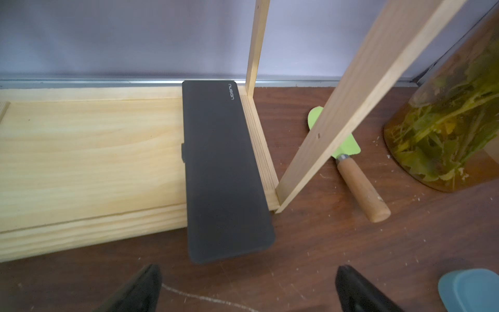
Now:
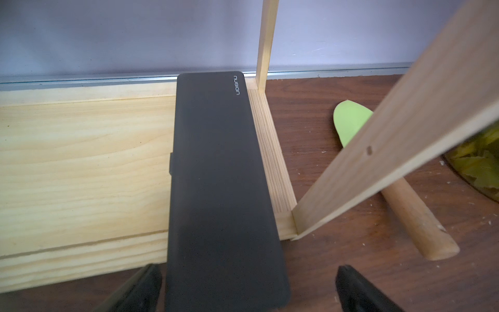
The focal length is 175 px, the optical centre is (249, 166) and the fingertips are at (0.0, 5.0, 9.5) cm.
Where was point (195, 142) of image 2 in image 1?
[201, 135]
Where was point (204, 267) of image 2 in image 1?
[215, 224]
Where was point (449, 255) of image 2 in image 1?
[384, 217]
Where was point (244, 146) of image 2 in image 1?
[239, 139]
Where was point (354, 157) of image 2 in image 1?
[314, 141]
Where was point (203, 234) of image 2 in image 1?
[212, 203]
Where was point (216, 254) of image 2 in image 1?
[223, 216]
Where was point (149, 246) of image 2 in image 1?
[167, 215]
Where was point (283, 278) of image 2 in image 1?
[271, 230]
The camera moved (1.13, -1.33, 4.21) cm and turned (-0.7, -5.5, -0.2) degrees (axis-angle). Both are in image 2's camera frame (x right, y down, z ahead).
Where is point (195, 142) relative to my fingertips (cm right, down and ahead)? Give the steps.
Match in image 1: (201, 135)
Lens distortion: small
Without the rotation = (201, 135) rotated by (0.7, 5.5, 0.2) degrees = (219, 133)
Disparity in x = 219 − 195 = 24 px
Pixels from centre = 219 − 249 = -30 px
Depth = (focal length × move right − pixels from centre × move ahead) ÷ disparity = (175 × 1.13 − (-30) × 4.21) ÷ 24 = (197.75 − (-126.3)) ÷ 24 = 324.05 ÷ 24 = 13.5 cm
Right of the camera ≈ -4.2 cm
Down from the camera ≈ -1.7 cm
Offset = (right, down, depth) − fingertips = (-4.2, -1.7, 13.5) − (0.0, 5.0, 9.5) = (-4.2, -6.7, 4.0) cm
Between the fingers? no
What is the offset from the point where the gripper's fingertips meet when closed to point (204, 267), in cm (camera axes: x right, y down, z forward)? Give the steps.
Match in image 1: (215, 224)
Lens distortion: small
Without the rotation = (215, 224) rotated by (0.7, 5.5, 0.2) degrees = (232, 221)
Disparity in y = 221 − 267 = -46 px
Pixels from centre = 221 − 166 = 55 px
Depth = (focal length × move down − pixels from centre × move ahead) ÷ disparity = (175 × (-1.33) − 55 × 4.21) ÷ (-46) = (-232.75 − 231.55) ÷ (-46) = -464.3 ÷ (-46) = 10.1 cm
Right of the camera ≈ -2.6 cm
Down from the camera ≈ 5.4 cm
Offset = (right, down, depth) − fingertips = (-2.6, 5.4, 10.1) − (0.0, 5.0, 9.5) = (-2.6, 0.4, 0.6) cm
Between the fingers? maybe
